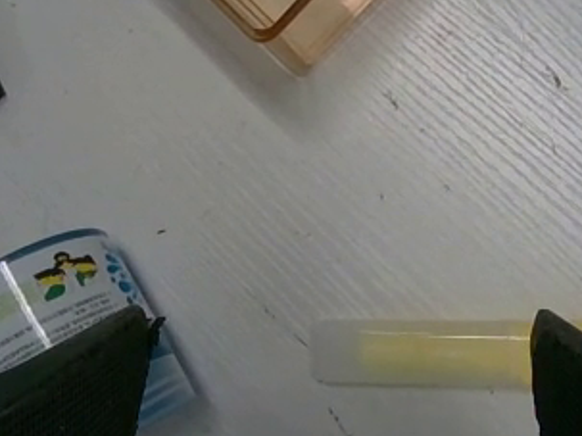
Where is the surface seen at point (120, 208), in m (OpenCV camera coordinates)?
(-0.067, -0.004, 0.308)

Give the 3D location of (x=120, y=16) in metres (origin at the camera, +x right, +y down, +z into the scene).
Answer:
(-0.067, -0.080, 0.311)

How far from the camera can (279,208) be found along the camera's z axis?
0.294m

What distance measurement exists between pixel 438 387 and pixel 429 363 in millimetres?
10

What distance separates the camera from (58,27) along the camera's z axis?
31.7cm

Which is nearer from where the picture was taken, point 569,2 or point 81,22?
point 569,2

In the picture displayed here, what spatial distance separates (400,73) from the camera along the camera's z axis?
11.27 inches

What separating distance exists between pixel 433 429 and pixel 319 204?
3.76 inches

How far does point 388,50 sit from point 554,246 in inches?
3.82

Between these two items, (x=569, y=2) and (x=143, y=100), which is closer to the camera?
(x=569, y=2)

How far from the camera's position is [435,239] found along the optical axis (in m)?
0.281

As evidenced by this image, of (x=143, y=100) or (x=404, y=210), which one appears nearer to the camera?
(x=404, y=210)

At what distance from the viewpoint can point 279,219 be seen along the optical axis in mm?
294

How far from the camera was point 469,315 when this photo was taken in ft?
0.908

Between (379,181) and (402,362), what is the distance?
69mm

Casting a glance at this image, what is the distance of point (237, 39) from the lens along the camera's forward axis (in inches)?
11.83

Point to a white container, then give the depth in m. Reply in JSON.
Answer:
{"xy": [43, 315], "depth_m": 0.247}

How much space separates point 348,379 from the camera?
0.283m

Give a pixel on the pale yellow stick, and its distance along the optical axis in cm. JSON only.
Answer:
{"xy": [475, 352], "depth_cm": 27.2}
